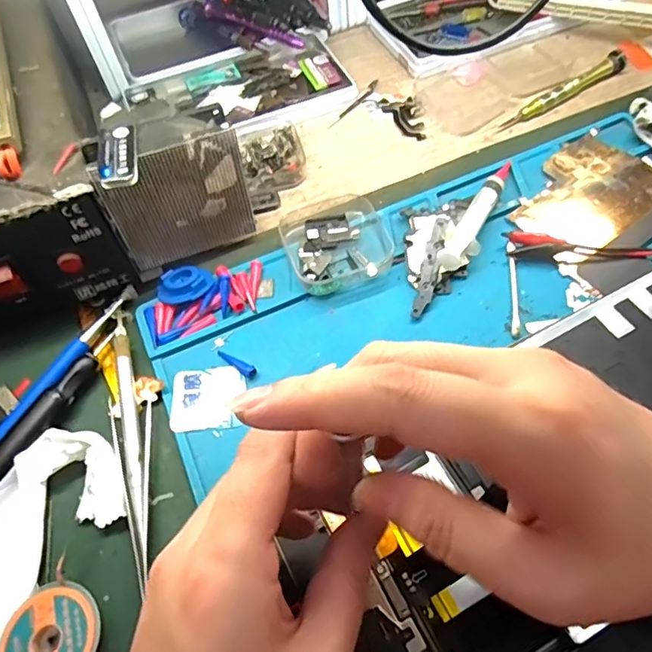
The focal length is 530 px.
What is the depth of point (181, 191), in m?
0.30
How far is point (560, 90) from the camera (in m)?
0.41
